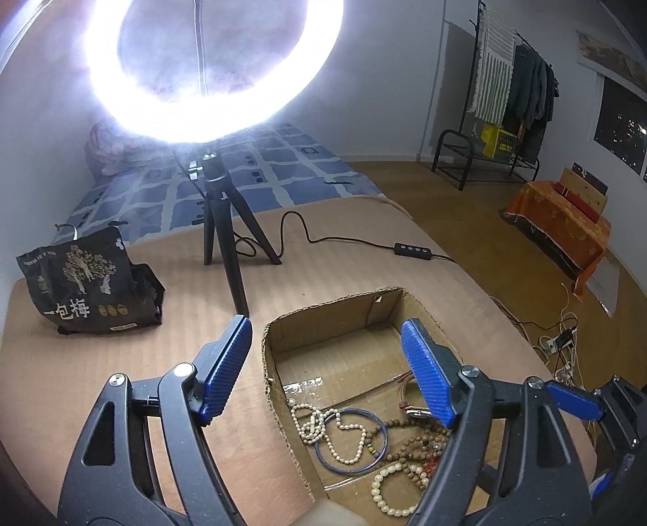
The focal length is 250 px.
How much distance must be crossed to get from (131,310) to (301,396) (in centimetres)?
23.1

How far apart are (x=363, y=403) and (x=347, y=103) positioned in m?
1.656

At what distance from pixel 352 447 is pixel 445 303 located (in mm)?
249

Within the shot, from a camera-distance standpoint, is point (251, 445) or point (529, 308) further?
point (529, 308)

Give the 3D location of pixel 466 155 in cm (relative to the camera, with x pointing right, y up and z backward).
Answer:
(97.8, 69.2, -142.0)

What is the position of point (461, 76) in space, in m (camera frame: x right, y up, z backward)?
(1.169, 1.525, -1.467)

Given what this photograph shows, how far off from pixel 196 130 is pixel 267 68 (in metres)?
0.091

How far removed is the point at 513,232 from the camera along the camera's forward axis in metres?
1.195

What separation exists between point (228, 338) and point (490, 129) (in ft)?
7.188

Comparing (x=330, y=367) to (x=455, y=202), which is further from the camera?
(x=455, y=202)

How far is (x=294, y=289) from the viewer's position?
350 millimetres

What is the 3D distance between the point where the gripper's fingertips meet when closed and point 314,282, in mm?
233

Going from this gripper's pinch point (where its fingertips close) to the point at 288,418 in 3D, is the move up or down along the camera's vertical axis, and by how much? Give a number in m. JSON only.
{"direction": "down", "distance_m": 0.112}

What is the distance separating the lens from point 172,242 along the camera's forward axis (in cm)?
40.2

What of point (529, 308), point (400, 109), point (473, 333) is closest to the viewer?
point (473, 333)

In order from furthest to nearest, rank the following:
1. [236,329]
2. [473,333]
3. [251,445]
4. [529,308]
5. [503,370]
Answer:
[529,308]
[473,333]
[503,370]
[251,445]
[236,329]

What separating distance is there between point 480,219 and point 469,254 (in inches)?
16.46

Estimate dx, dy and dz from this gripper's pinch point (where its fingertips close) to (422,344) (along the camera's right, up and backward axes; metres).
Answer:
(0.041, -0.002, 0.037)

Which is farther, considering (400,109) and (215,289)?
(400,109)

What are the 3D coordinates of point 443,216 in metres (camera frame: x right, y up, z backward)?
(0.644, 0.212, -1.231)

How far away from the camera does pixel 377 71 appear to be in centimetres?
130.6

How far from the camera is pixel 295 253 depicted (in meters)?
0.409

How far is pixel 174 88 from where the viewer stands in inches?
6.42

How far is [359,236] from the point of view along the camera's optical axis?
456mm

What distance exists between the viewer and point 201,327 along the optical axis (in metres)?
0.283

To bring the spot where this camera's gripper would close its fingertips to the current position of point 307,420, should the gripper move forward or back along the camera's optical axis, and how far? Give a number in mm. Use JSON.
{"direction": "forward", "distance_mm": 75}

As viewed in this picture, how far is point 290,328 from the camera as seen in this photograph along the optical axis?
24.5 centimetres
